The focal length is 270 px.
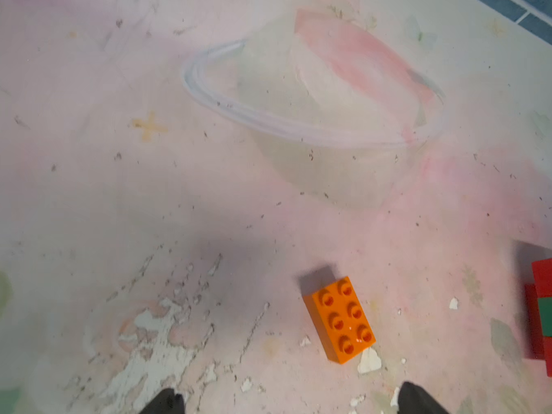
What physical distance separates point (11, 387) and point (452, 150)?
0.380 metres

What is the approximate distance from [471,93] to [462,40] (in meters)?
0.072

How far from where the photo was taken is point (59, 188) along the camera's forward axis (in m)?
0.179

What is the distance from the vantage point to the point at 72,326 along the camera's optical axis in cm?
15.7

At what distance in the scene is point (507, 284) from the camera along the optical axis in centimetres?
24.9

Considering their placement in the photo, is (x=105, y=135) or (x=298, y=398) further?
(x=105, y=135)

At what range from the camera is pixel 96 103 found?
202 mm

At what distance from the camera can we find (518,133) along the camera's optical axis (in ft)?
1.061

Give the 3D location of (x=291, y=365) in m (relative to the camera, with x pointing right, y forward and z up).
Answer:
(0.011, 0.179, -0.102)

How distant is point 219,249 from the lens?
191mm

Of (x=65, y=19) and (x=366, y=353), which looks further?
(x=65, y=19)

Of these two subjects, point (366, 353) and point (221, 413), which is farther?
point (366, 353)

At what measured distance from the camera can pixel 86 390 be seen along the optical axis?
14.9 centimetres

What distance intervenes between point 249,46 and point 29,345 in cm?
25.0

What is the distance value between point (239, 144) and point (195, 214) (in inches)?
2.49

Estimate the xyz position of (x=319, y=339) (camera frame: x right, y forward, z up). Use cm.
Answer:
(3.2, 19.0, -9.0)

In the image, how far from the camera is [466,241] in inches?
9.91

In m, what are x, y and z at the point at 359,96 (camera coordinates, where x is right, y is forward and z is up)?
(0.080, 0.270, 0.098)

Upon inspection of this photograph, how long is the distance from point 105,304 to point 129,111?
0.124 metres

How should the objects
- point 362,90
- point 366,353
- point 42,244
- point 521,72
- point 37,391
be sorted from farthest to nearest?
1. point 521,72
2. point 362,90
3. point 366,353
4. point 42,244
5. point 37,391

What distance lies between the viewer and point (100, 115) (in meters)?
0.200

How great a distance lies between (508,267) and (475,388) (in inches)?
4.60

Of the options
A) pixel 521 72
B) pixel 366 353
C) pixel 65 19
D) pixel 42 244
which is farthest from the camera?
pixel 521 72
